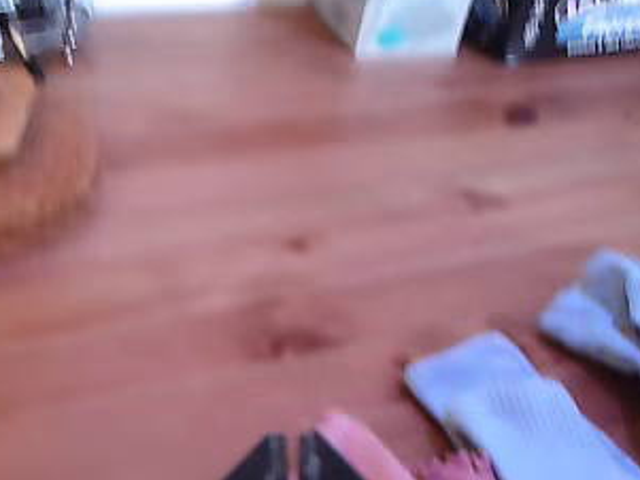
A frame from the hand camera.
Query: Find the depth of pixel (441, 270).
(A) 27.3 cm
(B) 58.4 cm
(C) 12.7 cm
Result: B
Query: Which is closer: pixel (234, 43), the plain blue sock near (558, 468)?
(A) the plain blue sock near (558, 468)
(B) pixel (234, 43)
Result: A
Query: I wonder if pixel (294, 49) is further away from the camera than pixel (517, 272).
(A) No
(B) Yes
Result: B
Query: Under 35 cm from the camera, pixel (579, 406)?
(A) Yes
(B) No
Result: B
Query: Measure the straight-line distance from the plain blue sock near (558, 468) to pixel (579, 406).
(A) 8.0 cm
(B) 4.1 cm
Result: A
